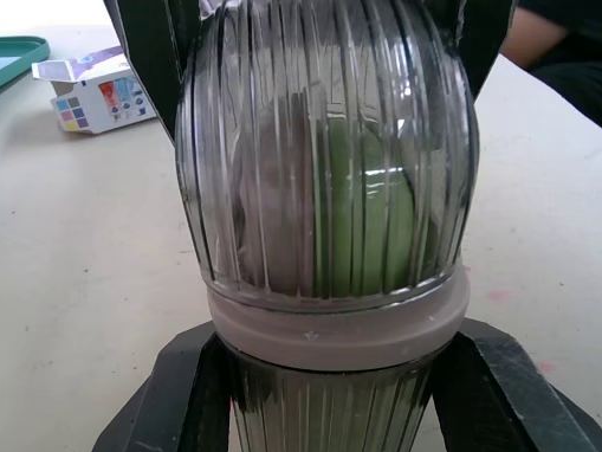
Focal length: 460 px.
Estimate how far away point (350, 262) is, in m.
0.061
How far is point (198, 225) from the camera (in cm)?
6.6
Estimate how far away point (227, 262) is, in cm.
6.5
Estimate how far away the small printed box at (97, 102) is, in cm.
29.3
